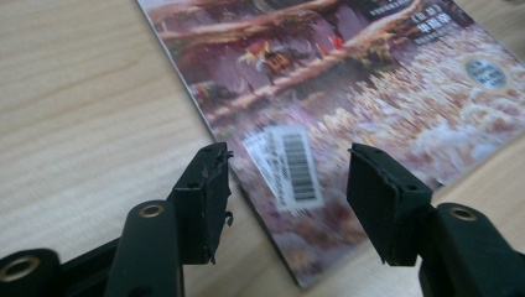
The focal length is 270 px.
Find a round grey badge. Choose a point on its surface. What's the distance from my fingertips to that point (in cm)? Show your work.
Where the fingertips would meet: at (285, 166), depth ≈ 11.4 cm
Round grey badge: at (487, 73), depth ≈ 17.6 cm
Forward = object depth - fingertip depth = 17.6 - 11.4 = 6.2 cm
Right of the fingertips ≈ 13.8 cm
Down from the fingertips ≈ -5.7 cm
Distance = √(forward² + right² + down²) = √(6.2² + 13.8² + (-5.7)²) = 16.2 cm
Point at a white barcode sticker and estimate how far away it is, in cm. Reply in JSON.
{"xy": [291, 167], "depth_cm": 12.6}
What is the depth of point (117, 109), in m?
0.13
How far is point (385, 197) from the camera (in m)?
0.07
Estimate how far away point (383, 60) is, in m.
0.17
